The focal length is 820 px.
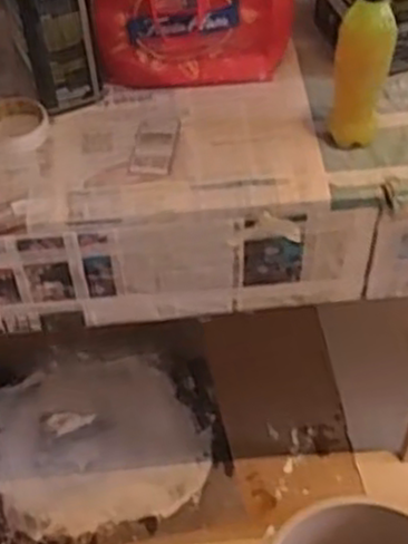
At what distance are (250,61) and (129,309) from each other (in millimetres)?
379

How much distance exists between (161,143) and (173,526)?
0.818m

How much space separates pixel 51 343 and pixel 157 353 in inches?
9.51

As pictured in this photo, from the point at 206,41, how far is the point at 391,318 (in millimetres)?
981

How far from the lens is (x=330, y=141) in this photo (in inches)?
41.96

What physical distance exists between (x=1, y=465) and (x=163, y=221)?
35.06 inches

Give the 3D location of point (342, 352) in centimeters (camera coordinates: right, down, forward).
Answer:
(30.8, 18.1, 187.3)

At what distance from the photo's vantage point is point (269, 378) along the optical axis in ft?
5.809

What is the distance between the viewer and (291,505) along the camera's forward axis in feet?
5.257

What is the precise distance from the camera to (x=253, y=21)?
108.5 cm

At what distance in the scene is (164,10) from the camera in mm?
1042

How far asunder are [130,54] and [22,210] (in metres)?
0.266

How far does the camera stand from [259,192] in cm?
100.8

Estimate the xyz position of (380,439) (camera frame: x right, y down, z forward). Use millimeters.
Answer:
(389, 372, 1862)

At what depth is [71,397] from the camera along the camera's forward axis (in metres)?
1.767

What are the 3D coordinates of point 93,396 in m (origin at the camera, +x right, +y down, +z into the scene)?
(-0.241, 0.268, 1.771)

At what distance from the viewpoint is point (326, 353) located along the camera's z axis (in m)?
1.830

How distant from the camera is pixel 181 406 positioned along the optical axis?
1.759 metres
